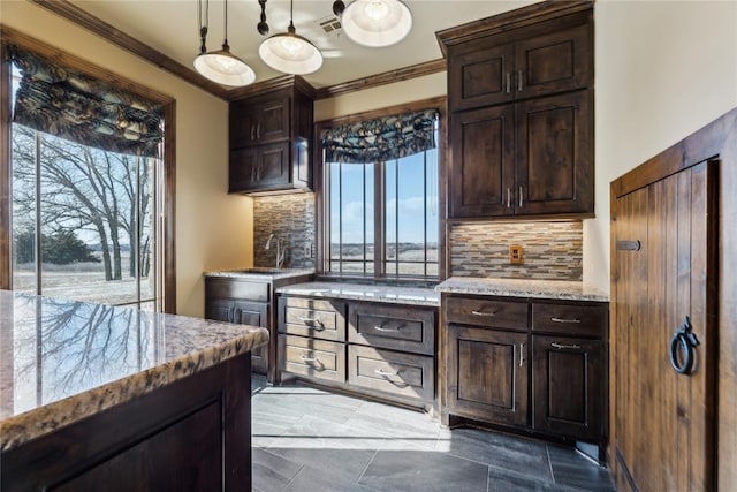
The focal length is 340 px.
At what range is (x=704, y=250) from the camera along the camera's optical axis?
0.97 m

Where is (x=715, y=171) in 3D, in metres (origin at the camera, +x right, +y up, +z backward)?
(0.96, 0.21, -0.94)

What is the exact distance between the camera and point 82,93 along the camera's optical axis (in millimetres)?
2381

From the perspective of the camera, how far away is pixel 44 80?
85.7 inches

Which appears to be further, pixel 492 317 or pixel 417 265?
pixel 417 265

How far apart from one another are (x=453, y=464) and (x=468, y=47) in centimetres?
280

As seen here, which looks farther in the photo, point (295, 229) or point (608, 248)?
point (295, 229)

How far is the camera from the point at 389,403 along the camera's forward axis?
8.66 feet

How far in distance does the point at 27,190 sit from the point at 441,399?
10.0 ft

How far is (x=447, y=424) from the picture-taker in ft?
7.56

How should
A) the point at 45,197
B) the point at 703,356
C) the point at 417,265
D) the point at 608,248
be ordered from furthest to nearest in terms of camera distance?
1. the point at 417,265
2. the point at 45,197
3. the point at 608,248
4. the point at 703,356

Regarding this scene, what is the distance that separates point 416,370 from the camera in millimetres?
2443

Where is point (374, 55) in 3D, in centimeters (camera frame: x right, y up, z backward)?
(5, 162, -286)

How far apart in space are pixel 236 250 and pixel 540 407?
316 cm

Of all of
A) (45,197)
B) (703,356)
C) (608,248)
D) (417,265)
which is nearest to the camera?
(703,356)

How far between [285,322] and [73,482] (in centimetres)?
251

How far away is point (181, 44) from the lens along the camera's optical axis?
2707 mm

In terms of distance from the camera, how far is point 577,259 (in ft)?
8.38

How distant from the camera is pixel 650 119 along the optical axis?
142 cm

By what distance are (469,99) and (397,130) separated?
77 cm

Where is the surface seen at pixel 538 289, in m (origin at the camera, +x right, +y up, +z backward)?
(1.08, -0.28, -2.14)

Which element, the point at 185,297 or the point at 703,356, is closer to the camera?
the point at 703,356

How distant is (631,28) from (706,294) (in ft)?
4.54
